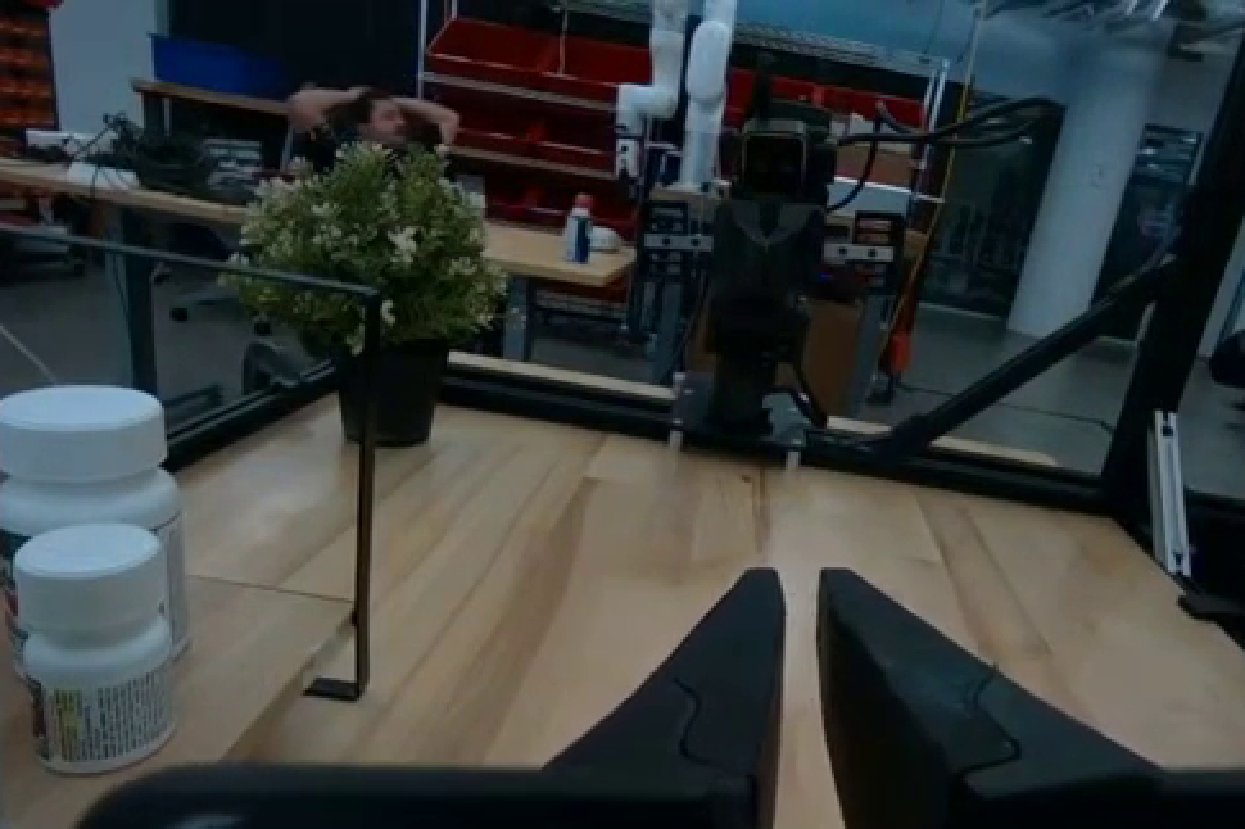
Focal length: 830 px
From end to end, how long is the small white bottle at (91,568)? Roughly is fine. Don't use digits. Answer: three inches
